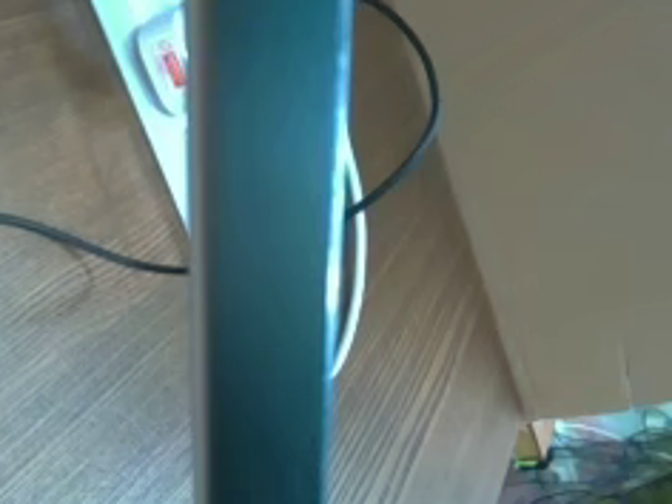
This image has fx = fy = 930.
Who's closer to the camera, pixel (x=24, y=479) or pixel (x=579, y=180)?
pixel (x=24, y=479)

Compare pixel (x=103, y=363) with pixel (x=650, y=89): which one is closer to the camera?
pixel (x=103, y=363)

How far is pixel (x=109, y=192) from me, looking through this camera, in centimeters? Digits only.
45.4

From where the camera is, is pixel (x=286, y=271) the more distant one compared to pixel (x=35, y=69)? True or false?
False.

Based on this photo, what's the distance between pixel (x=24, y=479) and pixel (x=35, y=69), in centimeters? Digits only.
18.7

